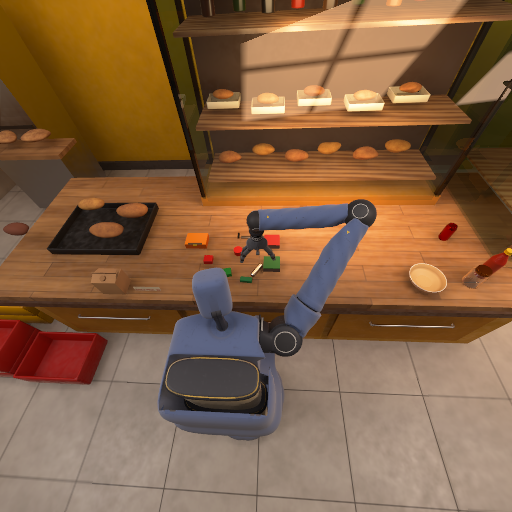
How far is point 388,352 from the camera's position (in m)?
2.025

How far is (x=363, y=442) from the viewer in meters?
1.686

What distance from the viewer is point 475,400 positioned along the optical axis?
1798 millimetres

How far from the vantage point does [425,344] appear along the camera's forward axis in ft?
6.720

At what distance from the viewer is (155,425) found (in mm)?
1803

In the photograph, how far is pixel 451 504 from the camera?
149.0 cm

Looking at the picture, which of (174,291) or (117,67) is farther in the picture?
(117,67)

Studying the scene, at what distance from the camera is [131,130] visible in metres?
3.349

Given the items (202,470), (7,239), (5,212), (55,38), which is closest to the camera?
(202,470)

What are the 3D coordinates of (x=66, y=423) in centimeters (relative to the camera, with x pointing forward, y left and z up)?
(183.7, 140.3, -124.1)

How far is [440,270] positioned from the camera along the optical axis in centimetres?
146.3

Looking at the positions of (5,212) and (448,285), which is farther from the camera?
(5,212)

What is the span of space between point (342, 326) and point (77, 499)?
2055 millimetres

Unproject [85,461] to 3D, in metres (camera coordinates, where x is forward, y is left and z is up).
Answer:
(1.698, 1.167, -1.407)

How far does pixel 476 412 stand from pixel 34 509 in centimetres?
300.6

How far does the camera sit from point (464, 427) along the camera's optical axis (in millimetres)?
1708

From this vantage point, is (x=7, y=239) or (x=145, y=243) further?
(x=7, y=239)

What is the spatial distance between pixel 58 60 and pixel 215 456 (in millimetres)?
4156

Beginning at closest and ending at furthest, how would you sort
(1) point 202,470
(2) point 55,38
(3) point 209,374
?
(3) point 209,374
(1) point 202,470
(2) point 55,38

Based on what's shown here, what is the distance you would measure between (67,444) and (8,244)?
250.5 centimetres

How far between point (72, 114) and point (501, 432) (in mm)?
5281

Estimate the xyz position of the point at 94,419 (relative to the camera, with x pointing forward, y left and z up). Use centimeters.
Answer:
(184.4, 120.0, -121.5)

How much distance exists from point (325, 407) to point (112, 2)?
4.029m
